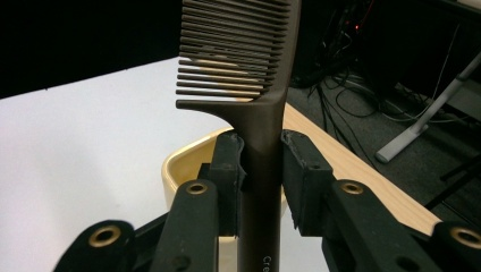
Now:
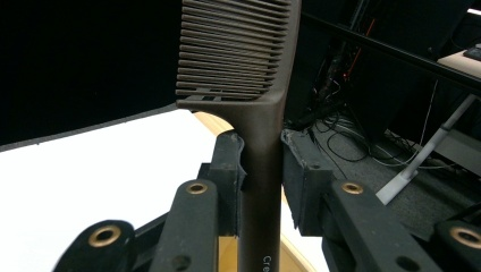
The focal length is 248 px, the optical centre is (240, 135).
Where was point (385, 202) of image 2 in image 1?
[391, 156]
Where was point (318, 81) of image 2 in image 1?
[327, 34]
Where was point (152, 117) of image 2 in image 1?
[152, 64]
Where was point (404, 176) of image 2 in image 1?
[413, 130]
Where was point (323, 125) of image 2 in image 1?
[333, 81]
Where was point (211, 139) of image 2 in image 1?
hidden
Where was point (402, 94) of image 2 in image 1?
[416, 44]
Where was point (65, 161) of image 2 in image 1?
[72, 104]
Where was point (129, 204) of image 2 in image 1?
[133, 139]
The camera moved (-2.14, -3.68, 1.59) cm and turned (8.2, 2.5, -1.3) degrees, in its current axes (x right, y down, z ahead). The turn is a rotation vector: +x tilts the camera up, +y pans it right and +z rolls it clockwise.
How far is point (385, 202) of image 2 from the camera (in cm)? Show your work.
Match in image 1: (391, 156)
Lens distortion: small
With the camera's turn undone = (391, 156) rotated by (-8.2, -2.5, 1.3) degrees = (379, 195)
Disparity in y = 195 − 202 = -7 px, too small to triangulate
Depth by eye ≈ 124.8 cm
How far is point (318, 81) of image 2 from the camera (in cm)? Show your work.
Match in image 1: (327, 34)
Lens distortion: small
With the camera's turn undone = (327, 34) rotated by (-8.2, -2.5, 1.3) degrees = (313, 76)
Disparity in x = 313 − 318 = -5 px, too small to triangulate
Depth by eye ≈ 161.7 cm
